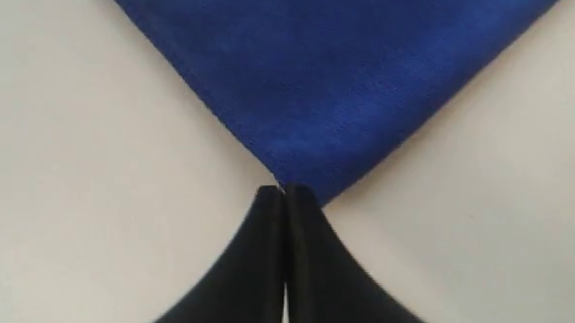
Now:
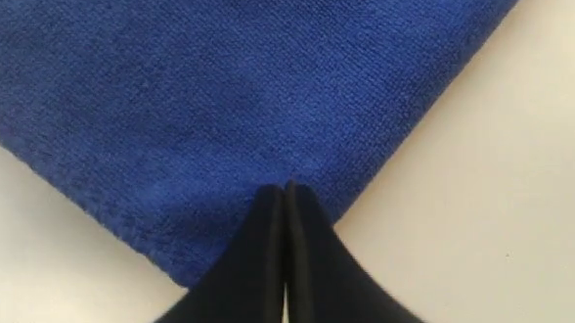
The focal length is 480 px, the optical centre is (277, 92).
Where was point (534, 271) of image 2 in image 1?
[486, 227]
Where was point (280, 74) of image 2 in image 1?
[343, 94]
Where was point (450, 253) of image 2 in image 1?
[434, 209]
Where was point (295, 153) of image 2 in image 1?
[349, 135]
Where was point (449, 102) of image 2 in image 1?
[438, 121]
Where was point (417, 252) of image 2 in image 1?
[414, 205]
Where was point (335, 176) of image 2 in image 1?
[370, 149]
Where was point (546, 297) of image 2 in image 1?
[493, 244]
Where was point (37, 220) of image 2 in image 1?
[208, 161]
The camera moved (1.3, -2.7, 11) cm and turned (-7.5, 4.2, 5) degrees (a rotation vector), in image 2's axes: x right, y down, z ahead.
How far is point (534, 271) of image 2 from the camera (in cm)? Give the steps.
Same point in image 1: (486, 227)
Lens distortion: small
Without the rotation = (486, 227) rotated by (7.5, -4.2, -5) degrees = (448, 142)
Parallax in y = 142 - 271 = -129 px
Pixels from centre = 142 - 92 = 50 px
Depth = (focal length * move down - pixels from centre * move ahead) / parallax = (480 * (-2.7) - 50 * 11) / (-129) = (-1296 - 550) / (-129) = -1846 / (-129) = 14.3 cm
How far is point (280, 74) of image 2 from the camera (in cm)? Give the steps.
Same point in image 1: (343, 94)
Lens distortion: small
Without the rotation = (343, 94) rotated by (7.5, -4.2, -5) degrees = (305, 27)
Parallax in y = 27 - 74 = -47 px
Pixels from centre = 27 - 92 = -65 px
Depth = (focal length * move down - pixels from centre * move ahead) / parallax = (480 * (-2.7) - (-65) * 11) / (-47) = (-1296 - (-715)) / (-47) = -581 / (-47) = 12.4 cm
